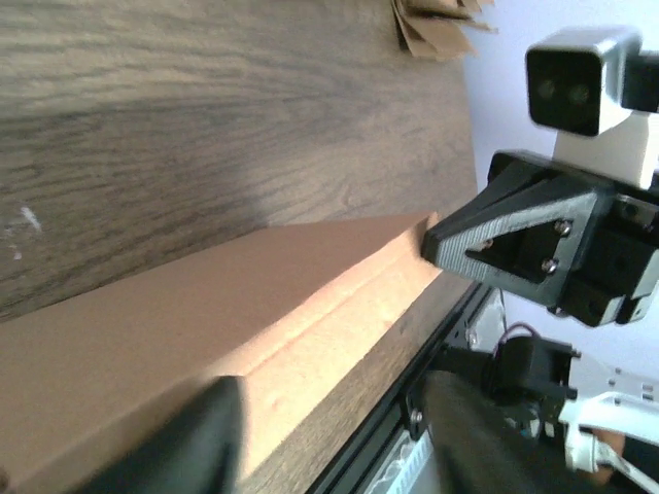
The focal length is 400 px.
Prompt: For my depth test, please say which of the spot at pixel (290, 285) and the spot at pixel (80, 375) is the farther object.
Response: The spot at pixel (290, 285).

Prompt: Which of the spot at pixel (26, 461) or the spot at pixel (257, 109) is the shorter distance from the camera?
Response: The spot at pixel (26, 461).

Prompt: Tell me how far into the scene the spot at pixel (143, 454) sits, measured from the camera. Give it in inches.
Response: 2.4 inches.

Prompt: From the camera's viewpoint, is the spot at pixel (165, 198) closer in than the spot at pixel (57, 425)?
Response: No.

